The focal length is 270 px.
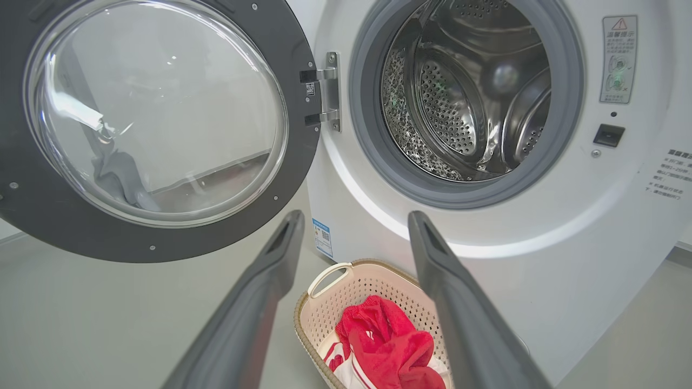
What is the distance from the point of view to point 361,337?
1.436 feet

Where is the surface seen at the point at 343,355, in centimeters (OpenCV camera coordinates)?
(-0.1, 26.8, 43.8)

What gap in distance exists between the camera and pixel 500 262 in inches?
13.95

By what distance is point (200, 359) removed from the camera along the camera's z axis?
0.05m

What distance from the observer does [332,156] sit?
0.50 meters

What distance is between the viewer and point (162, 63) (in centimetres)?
27.4

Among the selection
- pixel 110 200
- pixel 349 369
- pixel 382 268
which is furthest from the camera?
pixel 382 268

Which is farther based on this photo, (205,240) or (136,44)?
(205,240)

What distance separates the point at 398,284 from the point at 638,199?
13.75 inches

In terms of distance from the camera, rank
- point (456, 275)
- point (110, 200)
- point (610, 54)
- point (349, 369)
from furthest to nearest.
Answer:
point (349, 369)
point (110, 200)
point (610, 54)
point (456, 275)

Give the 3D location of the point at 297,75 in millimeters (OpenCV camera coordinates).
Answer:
(-68, -172, 386)

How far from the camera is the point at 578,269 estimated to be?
0.964 feet

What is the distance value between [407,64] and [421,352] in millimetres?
613

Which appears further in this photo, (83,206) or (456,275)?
(83,206)

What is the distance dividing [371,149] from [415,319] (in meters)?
0.31

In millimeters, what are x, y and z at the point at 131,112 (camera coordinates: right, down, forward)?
(-226, -86, 276)

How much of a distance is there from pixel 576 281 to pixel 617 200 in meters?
0.11

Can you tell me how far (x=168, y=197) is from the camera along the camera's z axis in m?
0.32

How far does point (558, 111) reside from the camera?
0.26 m

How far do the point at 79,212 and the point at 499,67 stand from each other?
0.74 m

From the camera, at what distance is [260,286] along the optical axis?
7.0 centimetres

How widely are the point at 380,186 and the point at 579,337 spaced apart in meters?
0.34

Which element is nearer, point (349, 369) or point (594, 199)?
point (594, 199)
